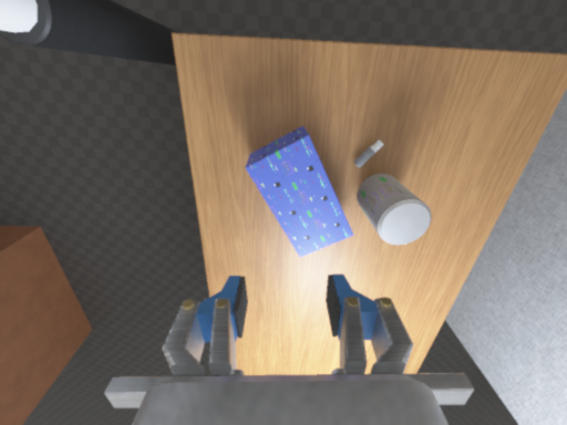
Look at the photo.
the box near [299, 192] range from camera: 14 inches
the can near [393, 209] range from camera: 13 inches
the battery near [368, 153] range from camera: 15 inches
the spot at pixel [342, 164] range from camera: 16 inches
